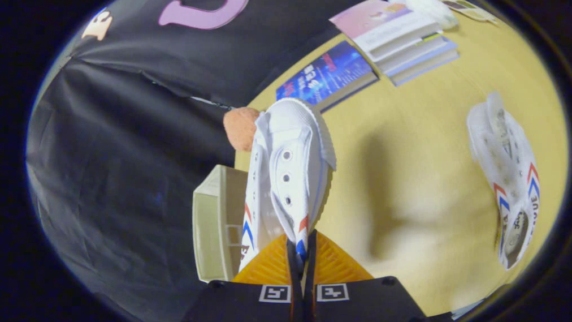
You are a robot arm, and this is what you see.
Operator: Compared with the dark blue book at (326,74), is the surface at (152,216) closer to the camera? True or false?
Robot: false
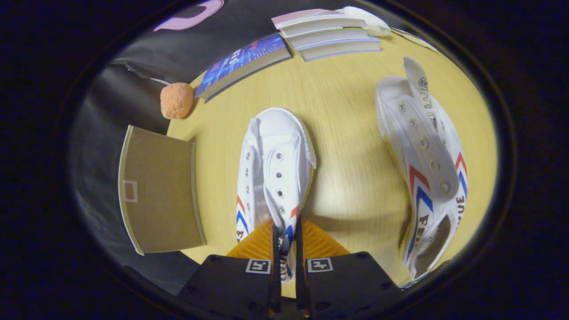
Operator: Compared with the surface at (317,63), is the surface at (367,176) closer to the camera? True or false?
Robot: true
